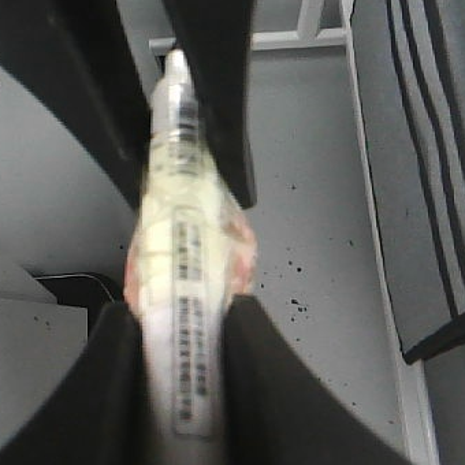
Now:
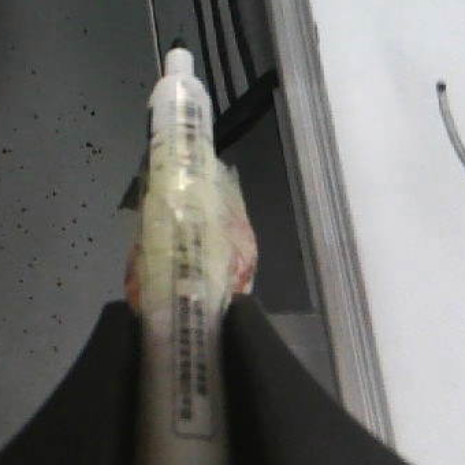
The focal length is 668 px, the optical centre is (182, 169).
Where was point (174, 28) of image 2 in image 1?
[398, 210]
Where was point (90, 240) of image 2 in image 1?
hidden
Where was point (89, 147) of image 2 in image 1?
[294, 304]
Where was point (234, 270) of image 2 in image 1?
moved
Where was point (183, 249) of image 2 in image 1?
moved
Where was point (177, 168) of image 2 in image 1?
moved
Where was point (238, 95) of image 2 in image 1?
out of view
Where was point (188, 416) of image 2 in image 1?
moved
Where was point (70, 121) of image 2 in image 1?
[276, 277]
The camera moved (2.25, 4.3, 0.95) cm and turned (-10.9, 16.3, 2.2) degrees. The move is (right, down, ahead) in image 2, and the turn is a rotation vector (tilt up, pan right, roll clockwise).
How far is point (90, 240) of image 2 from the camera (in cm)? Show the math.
In image 1: hidden, so can't triangulate
Depth: about 104.7 cm
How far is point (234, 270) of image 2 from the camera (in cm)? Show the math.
In image 1: it moved, so can't triangulate
Depth: about 12.0 cm
